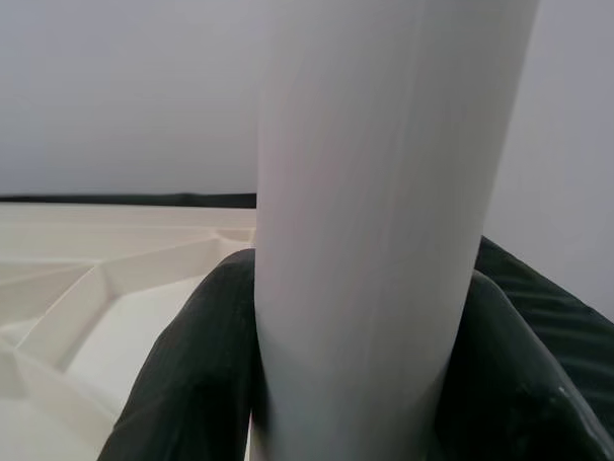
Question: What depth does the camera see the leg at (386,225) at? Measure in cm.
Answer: Around 5.5 centimetres.

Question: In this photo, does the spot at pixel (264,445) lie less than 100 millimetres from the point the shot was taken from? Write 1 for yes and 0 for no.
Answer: 1

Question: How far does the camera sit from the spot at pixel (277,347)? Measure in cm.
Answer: Depth: 6.2 centimetres.

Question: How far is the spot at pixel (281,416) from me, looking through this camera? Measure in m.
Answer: It's about 0.065 metres away.

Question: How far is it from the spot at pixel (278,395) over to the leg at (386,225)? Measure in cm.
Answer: Somewhere around 3.2 centimetres.

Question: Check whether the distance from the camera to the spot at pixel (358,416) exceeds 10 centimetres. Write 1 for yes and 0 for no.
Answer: 0

